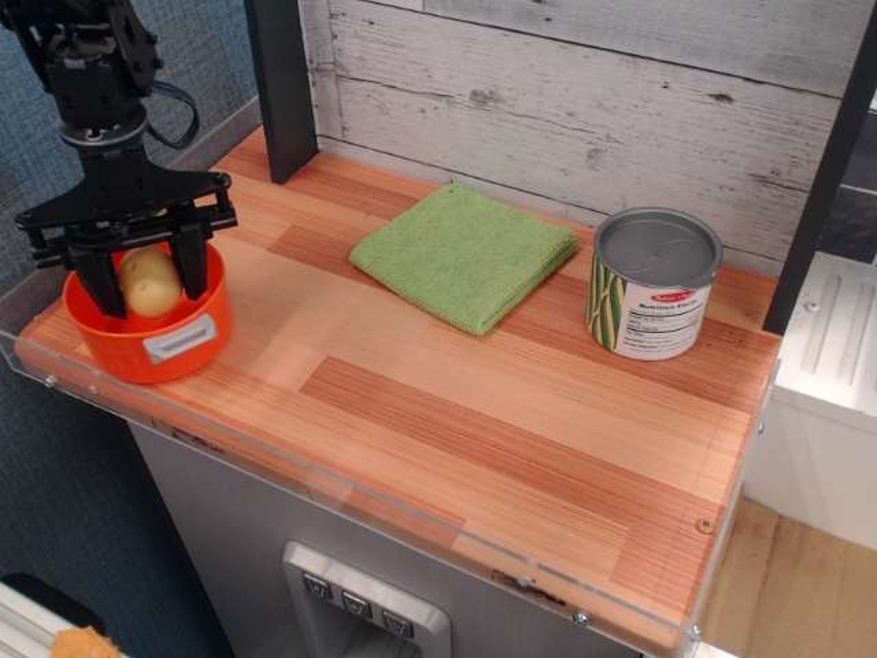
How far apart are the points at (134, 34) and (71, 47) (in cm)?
2.7
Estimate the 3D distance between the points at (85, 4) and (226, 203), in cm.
13.7
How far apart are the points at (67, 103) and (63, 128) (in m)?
0.015
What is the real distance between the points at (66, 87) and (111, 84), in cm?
2.0
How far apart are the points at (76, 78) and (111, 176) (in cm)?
5.0
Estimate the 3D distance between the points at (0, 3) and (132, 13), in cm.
5.9
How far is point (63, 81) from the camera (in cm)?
35.7
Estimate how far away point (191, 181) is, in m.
0.426
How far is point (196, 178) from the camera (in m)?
0.428
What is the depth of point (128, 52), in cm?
35.1
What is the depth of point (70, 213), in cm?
40.5
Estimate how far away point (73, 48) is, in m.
0.359
